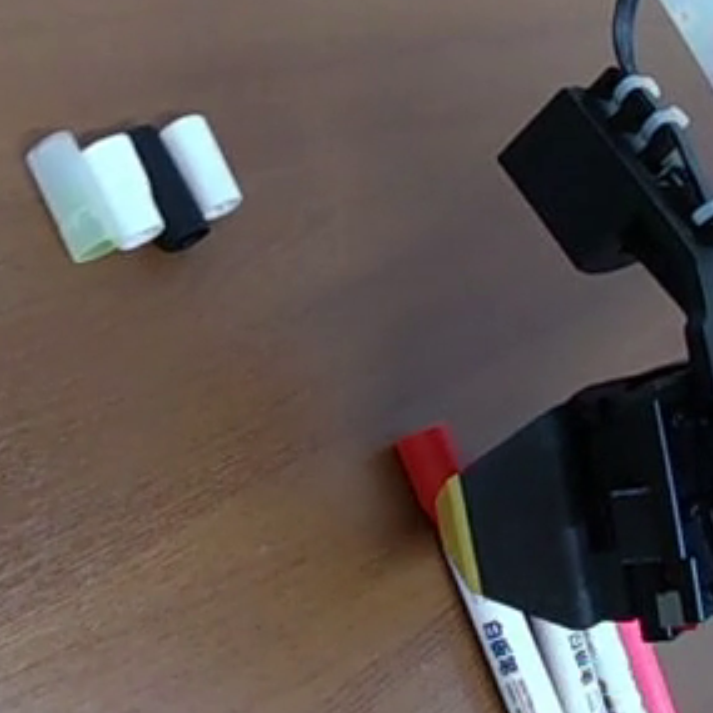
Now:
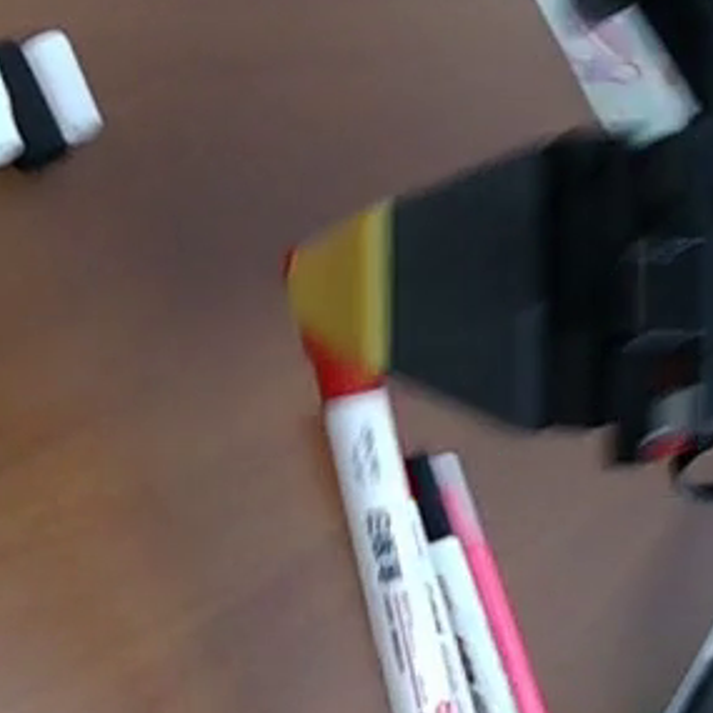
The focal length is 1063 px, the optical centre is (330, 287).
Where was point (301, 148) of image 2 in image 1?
[443, 205]
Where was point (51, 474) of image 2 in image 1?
[202, 540]
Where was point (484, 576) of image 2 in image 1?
hidden
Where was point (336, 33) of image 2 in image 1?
[474, 85]
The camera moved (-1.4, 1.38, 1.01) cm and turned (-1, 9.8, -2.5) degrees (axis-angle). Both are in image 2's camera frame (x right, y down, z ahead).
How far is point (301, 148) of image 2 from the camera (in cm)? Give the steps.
Match in image 1: (443, 205)
Lens distortion: small
Without the rotation = (443, 205) rotated by (1, -9.8, 2.5) degrees = (265, 188)
Disparity in y = 188 - 148 = 40 px
Pixels from centre = 188 - 287 = -99 px
Depth = (focal length · move down - pixels from centre · move ahead) / disparity = (1063 · 1.38 - (-99) · 1.01) / 40 = (1466.94 - (-99.99)) / 40 = 1566.93 / 40 = 39.2 cm
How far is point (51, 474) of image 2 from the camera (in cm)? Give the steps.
Match in image 1: (202, 540)
Lens distortion: too large to triangulate
Depth ≈ 26.7 cm
